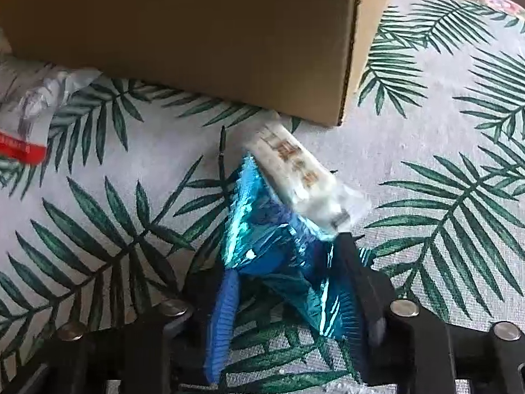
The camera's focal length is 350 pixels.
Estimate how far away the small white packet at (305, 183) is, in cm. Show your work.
Real size ~ 5.3 cm
Opposite edges: (253, 139), (355, 225)
Apparent size = sqrt((355 - 253)**2 + (225 - 139)**2) = 133 px
Depth = focal length * real size / apparent size = 350 * 5.3 / 133 = 13.9 cm
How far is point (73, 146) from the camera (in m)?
0.164
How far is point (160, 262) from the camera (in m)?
0.123
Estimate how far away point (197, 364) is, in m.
0.063
